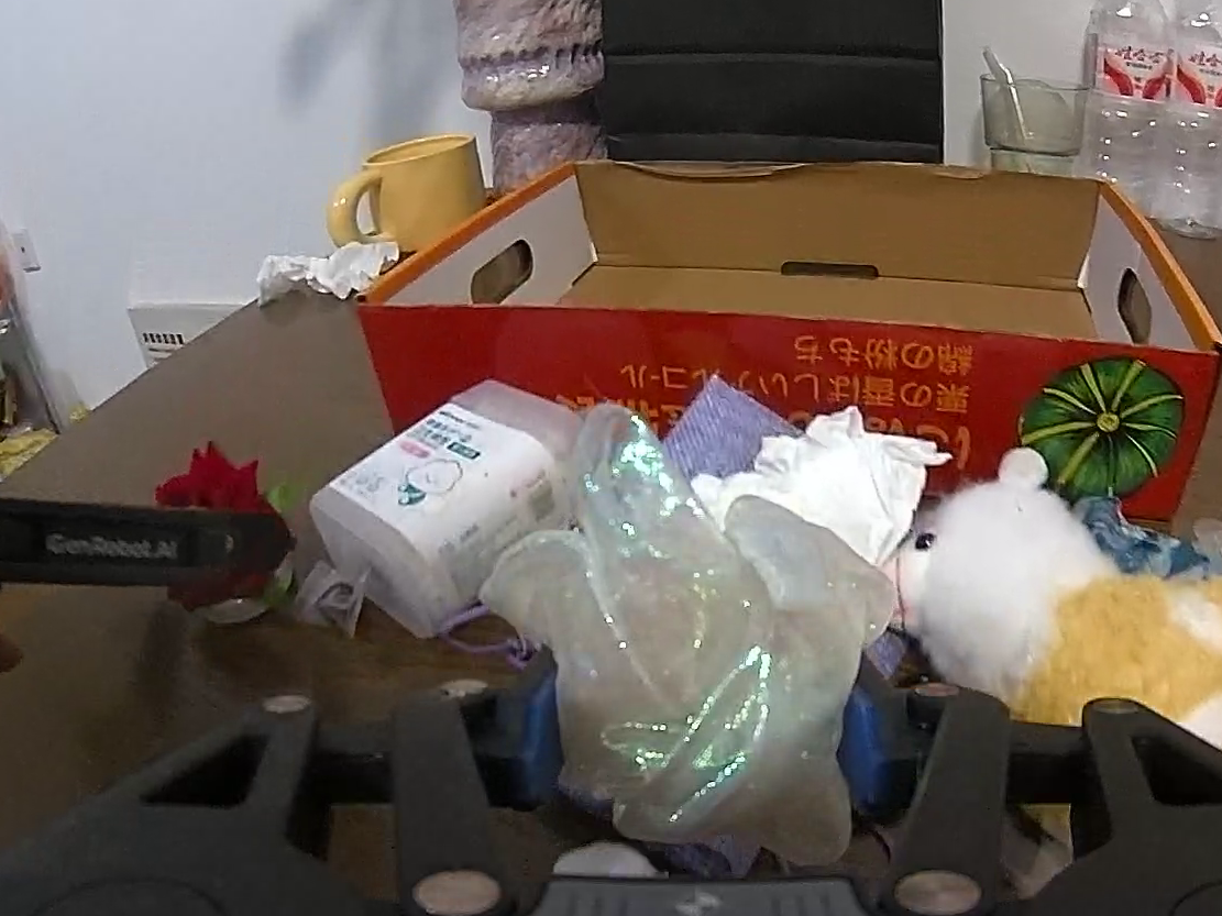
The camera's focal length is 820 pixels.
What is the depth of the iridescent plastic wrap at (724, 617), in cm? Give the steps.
True size ≈ 5.5 cm
Edges: (612, 803), (788, 513)
Size in the image = sqrt((788 - 612)^2 + (803 - 513)^2) = 339 px
Depth = focal length * true size / size in the image = 820 * 5.5 / 339 = 13.3 cm
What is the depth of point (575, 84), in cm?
61.1
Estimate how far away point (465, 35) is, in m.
0.595
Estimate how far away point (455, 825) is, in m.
0.066
